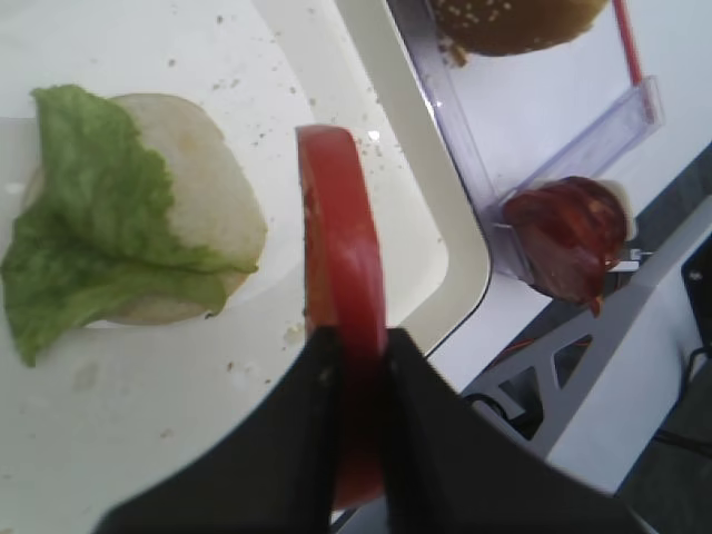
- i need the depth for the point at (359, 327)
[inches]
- 4.3 inches
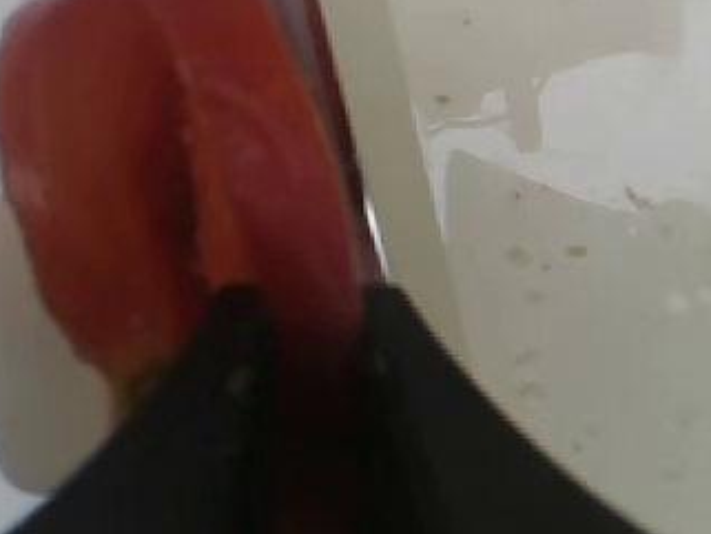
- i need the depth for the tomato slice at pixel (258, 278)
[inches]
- 4.3 inches
